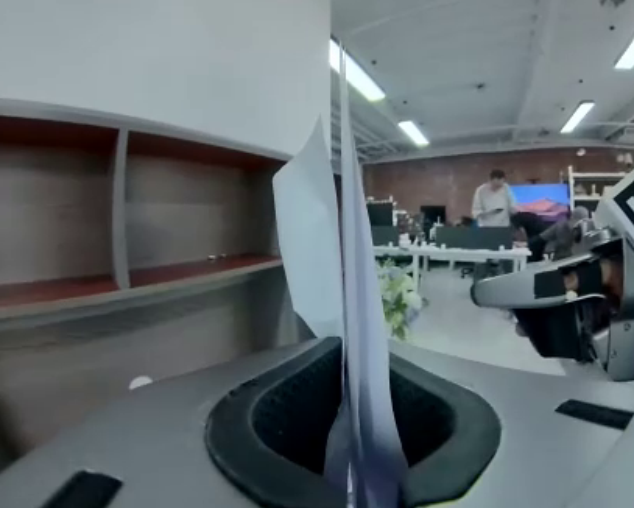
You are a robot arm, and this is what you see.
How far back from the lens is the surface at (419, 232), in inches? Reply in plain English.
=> In this image, the depth of the surface at (419, 232) is roughly 105.4 inches.
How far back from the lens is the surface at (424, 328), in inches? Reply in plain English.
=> In this image, the depth of the surface at (424, 328) is roughly 93.6 inches.
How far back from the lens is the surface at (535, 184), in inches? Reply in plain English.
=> In this image, the depth of the surface at (535, 184) is roughly 127.8 inches.
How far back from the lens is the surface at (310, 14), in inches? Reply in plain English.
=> In this image, the depth of the surface at (310, 14) is roughly 24.5 inches.
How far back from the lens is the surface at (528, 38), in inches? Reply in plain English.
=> In this image, the depth of the surface at (528, 38) is roughly 45.3 inches.
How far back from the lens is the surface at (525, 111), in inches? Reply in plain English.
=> In this image, the depth of the surface at (525, 111) is roughly 94.0 inches.
